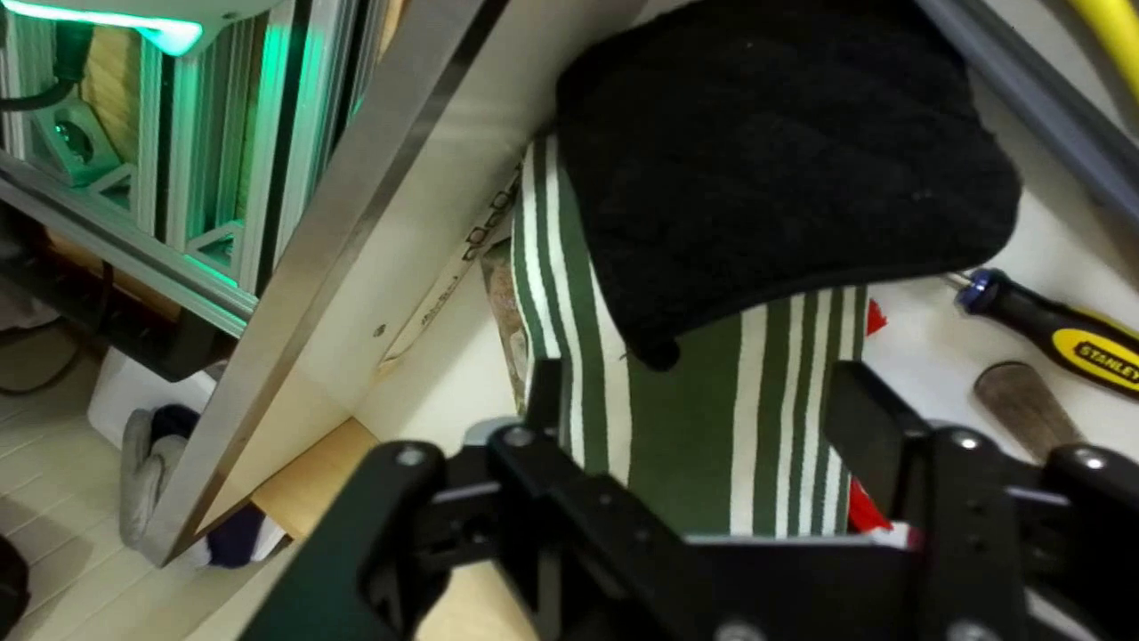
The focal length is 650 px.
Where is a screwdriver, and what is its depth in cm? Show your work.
Pixel: (1060, 328)
Endpoints: (1044, 354), (1067, 305)
Span in the image = √((1067 - 1044)² + (354 - 305)²) = 54 px
Real span ≈ 2.3 cm
Distance = focal length · real span / span in the image = 650 · 2.3 / 54 = 27.7 cm
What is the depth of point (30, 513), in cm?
151.6
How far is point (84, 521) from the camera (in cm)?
156.8
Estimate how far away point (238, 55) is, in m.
0.352
